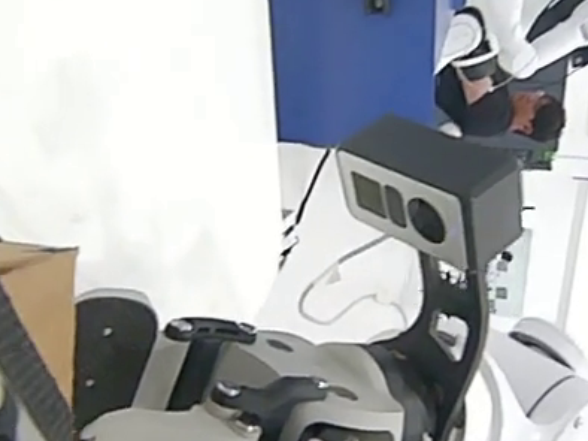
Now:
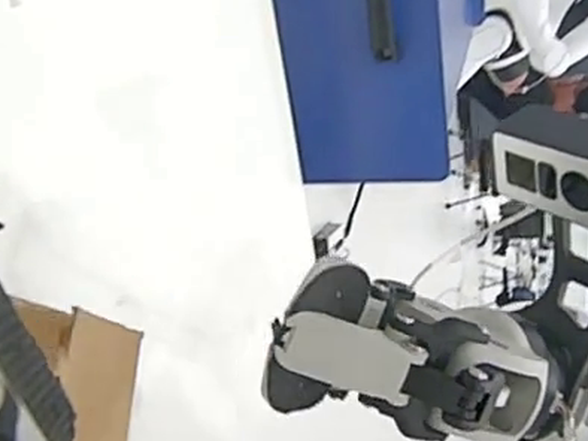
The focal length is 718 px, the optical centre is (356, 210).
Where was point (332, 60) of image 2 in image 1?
[319, 6]
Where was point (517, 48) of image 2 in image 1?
[485, 48]
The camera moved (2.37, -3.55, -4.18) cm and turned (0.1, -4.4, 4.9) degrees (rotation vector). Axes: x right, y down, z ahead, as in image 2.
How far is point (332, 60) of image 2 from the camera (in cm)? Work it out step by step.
In image 1: (319, 6)
Lens distortion: small
Corrected for the turn = (319, 6) rotated by (-0.1, 4.4, -4.9) degrees = (357, 9)
Disparity in y = 9 - 60 = -51 px
Pixels from centre = 9 - 210 = -201 px
Depth = (focal length · move down - pixels from centre · move ahead) / disparity = (718 · (-3.55) - (-201) · (-4.18)) / (-51) = (-2548.9 - 840.18) / (-51) = -3389.08 / (-51) = 66.5 cm
